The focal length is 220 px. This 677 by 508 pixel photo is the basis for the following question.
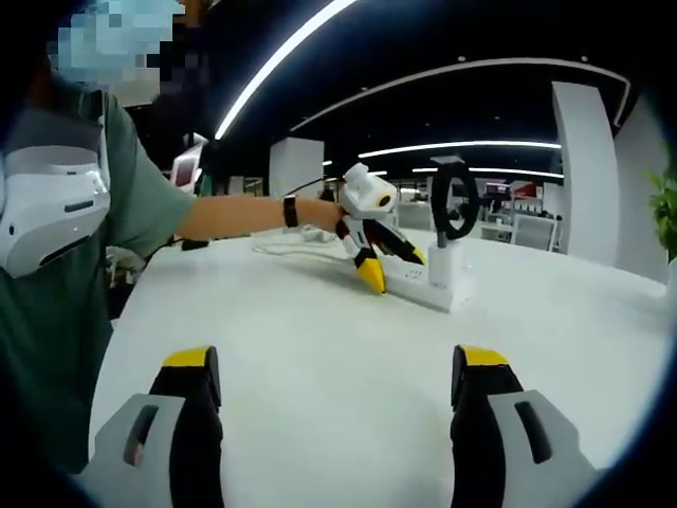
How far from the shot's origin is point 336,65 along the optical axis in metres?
2.15

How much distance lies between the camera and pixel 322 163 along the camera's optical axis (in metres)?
4.98

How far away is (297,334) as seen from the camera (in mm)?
208

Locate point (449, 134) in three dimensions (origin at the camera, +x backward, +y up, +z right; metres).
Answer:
(-3.798, 2.486, 2.340)

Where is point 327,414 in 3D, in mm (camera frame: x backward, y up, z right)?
(-115, -102, -6)

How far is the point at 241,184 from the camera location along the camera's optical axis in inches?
211.67

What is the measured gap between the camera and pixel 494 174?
14.481ft

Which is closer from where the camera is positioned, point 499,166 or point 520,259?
point 520,259

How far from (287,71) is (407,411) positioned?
3.45 metres

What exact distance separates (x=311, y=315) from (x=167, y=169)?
6.49 meters

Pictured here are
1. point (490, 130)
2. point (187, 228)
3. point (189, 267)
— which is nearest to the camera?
point (187, 228)

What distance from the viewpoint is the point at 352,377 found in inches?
5.97

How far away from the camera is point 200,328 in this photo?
19.9 cm

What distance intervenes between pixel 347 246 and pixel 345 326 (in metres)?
0.13

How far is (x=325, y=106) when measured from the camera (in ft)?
10.53

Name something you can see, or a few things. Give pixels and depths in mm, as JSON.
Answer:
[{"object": "strip", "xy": [423, 286], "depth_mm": 260}, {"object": "charger", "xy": [440, 265], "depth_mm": 240}, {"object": "bare desk", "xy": [264, 349], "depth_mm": 180}]

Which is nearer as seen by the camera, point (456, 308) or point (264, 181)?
point (456, 308)

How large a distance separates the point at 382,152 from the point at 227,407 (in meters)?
5.54
